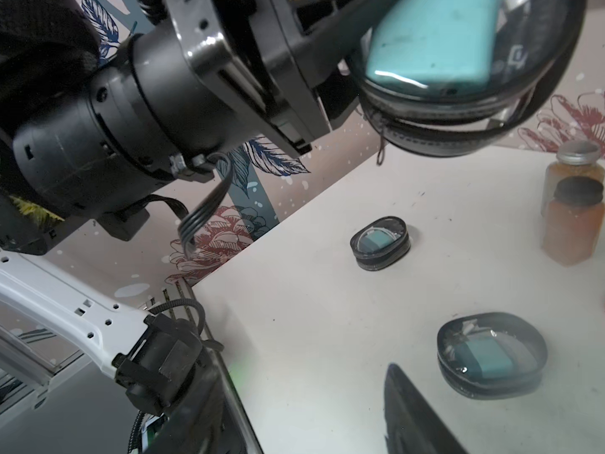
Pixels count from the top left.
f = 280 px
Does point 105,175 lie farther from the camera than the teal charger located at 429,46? Yes.
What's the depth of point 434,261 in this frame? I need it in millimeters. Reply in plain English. In camera coordinates, point 434,261 has a depth of 463 millimeters.
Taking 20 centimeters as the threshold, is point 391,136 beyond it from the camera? No.
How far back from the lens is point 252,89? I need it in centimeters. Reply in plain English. In this image, the depth of point 252,89 is roughly 9.6 centimeters.
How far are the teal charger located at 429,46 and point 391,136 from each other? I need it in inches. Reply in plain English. The Euclidean distance from the teal charger located at 429,46 to point 391,136 measures 1.2 inches.
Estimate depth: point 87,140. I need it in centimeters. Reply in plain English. The camera is separated from point 87,140 by 11.7 centimeters.
